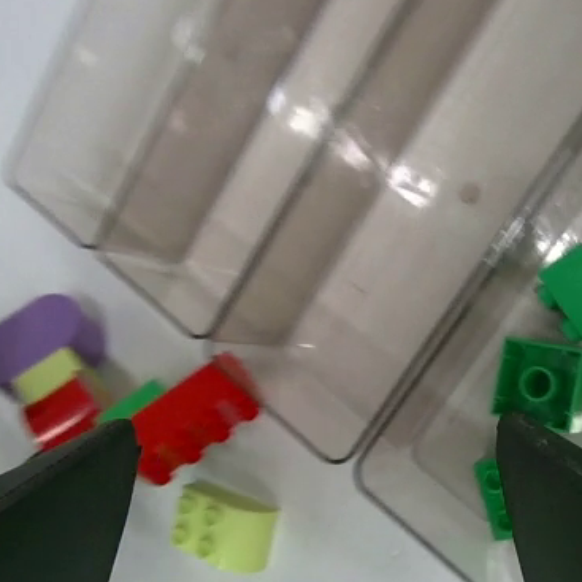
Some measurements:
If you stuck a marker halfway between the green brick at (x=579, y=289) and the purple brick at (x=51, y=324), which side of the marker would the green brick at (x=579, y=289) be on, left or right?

right

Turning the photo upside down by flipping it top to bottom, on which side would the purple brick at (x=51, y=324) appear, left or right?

left

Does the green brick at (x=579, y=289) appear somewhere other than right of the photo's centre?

no

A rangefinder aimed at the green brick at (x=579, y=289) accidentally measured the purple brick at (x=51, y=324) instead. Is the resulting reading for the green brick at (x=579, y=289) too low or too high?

too high

